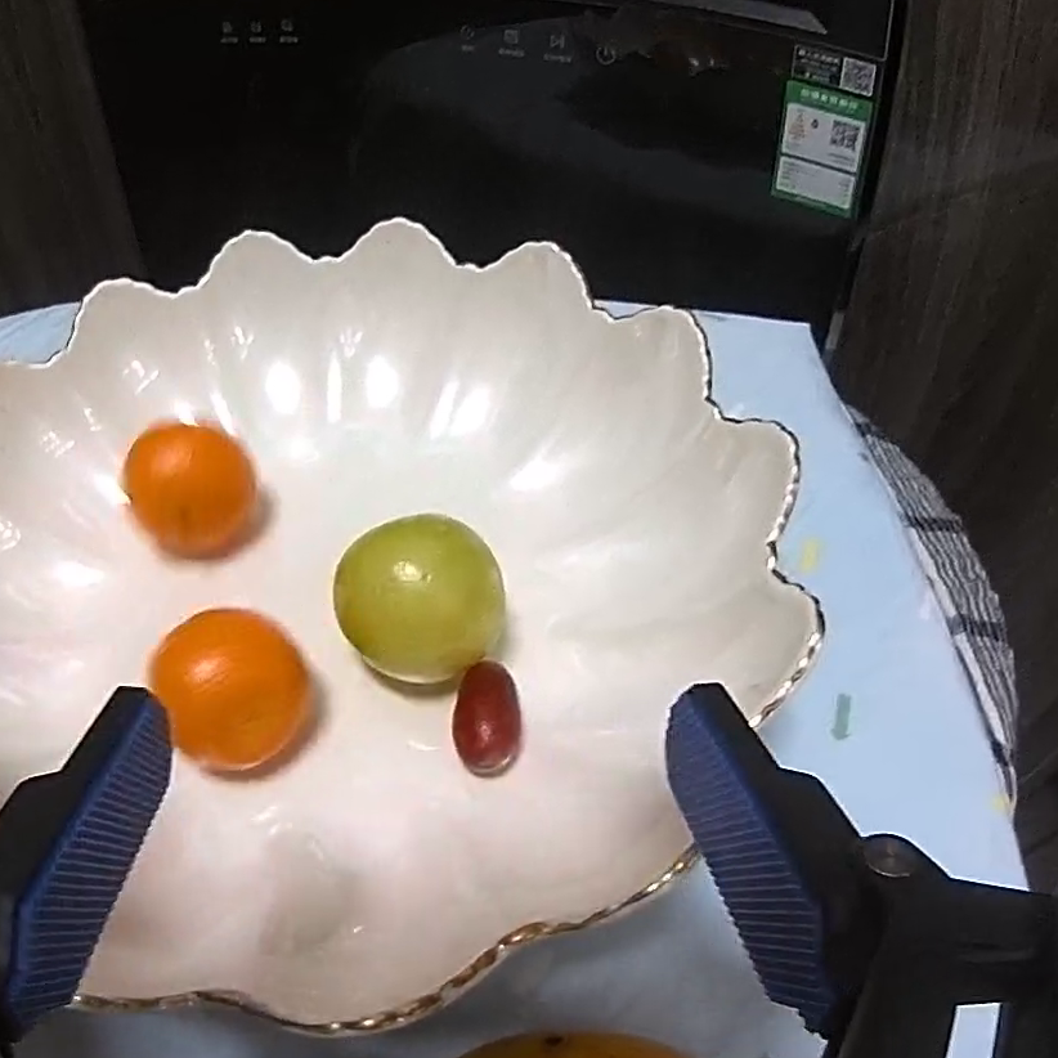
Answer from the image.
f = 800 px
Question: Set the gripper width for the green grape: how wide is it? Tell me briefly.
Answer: For the green grape, the width is 47 millimeters.

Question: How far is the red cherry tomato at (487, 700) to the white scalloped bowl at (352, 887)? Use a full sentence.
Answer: The 3D distance between the red cherry tomato at (487, 700) and the white scalloped bowl at (352, 887) comes to 63 millimeters.

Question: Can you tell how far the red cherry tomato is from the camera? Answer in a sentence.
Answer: The distance from the camera to the red cherry tomato comes out to 213 millimeters.

